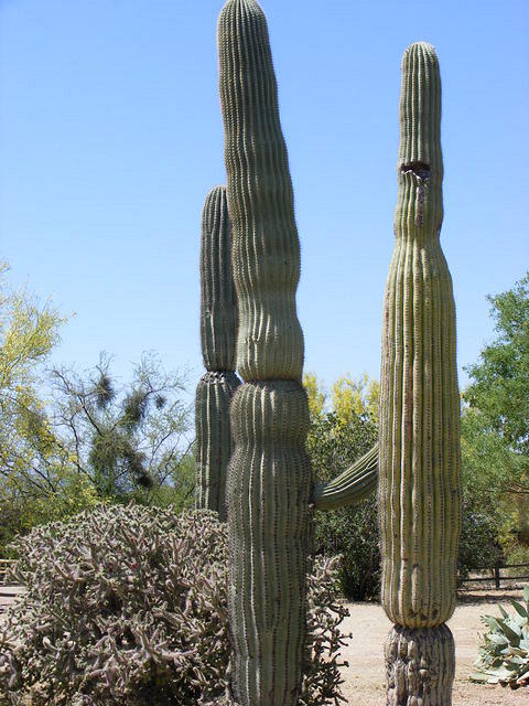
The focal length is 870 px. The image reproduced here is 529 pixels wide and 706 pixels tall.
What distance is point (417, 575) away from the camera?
188 inches

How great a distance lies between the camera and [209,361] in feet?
25.5

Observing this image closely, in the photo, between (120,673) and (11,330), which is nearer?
(120,673)

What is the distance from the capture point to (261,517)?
202 inches

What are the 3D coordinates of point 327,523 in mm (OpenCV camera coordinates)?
(1188, 3192, 16219)

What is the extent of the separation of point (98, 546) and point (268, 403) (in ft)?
5.82

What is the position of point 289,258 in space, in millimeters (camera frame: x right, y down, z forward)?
(159, -603, 5535)

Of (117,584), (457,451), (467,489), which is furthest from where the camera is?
(467,489)

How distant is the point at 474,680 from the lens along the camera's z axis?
26.0 feet

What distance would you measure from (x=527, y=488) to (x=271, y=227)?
1286 centimetres

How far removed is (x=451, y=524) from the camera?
15.8ft

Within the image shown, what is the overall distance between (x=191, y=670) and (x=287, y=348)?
2227mm

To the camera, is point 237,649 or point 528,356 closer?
point 237,649

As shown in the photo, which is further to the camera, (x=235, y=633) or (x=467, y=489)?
(x=467, y=489)

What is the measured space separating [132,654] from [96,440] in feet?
54.8

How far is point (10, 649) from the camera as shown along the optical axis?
6234 millimetres

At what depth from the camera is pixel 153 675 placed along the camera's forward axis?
5.64m

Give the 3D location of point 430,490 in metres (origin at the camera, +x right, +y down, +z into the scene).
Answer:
(0.92, 0.76, 4.77)

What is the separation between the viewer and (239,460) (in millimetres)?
5312

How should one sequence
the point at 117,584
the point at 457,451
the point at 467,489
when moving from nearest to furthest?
the point at 457,451 < the point at 117,584 < the point at 467,489

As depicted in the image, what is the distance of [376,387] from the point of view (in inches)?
1240

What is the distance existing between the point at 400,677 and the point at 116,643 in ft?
6.51

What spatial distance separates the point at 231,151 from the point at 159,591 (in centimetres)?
300
